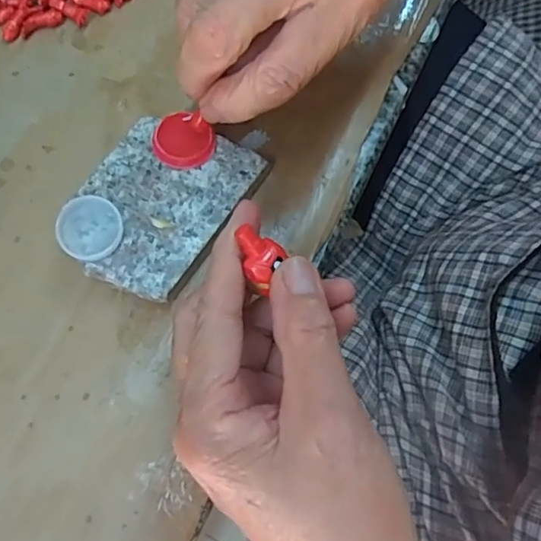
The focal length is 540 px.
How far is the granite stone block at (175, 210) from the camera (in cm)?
24.6
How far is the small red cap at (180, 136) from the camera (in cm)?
24.3
